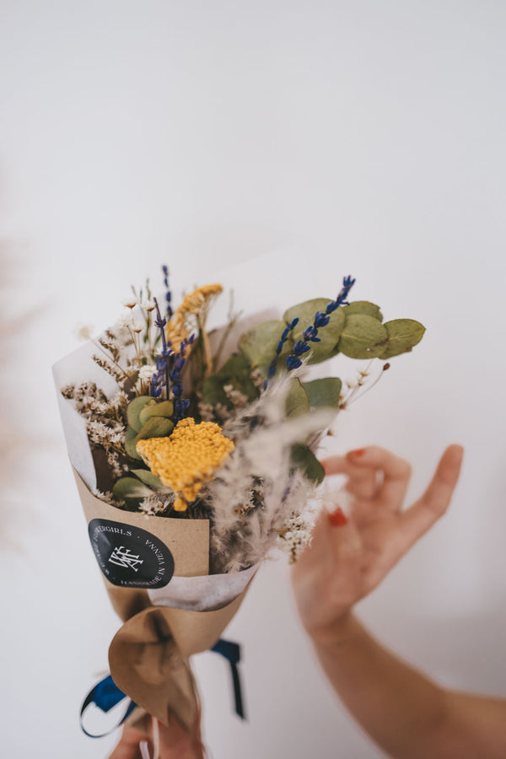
- How far back from the lens is the blue ribbon located at <115, 695>?
(A) 13.5 inches (B) 6.3 inches
- A
- how far away is the brown kraft paper wrapper from the camera in this shot
(A) 22.8 inches (B) 6.5 inches (C) 3.5 inches (D) 12.2 inches
- D
- How far does the brown kraft paper wrapper extend at its longest?
(A) 19.3 inches (B) 9.4 inches (C) 13.5 inches (D) 6.5 inches
- D
